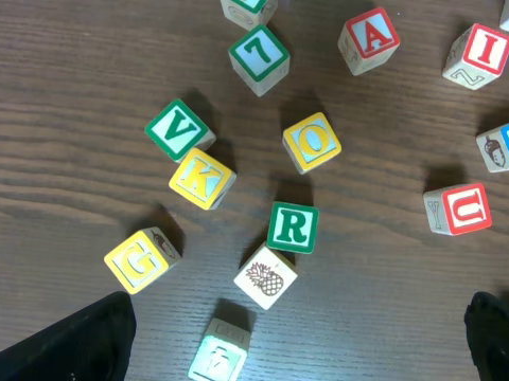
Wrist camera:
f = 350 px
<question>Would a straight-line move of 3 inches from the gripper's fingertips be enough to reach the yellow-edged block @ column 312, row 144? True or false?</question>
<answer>False</answer>
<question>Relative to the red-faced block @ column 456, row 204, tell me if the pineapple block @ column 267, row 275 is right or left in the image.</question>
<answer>Left</answer>
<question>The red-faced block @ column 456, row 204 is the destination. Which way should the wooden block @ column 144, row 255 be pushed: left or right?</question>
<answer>Right</answer>
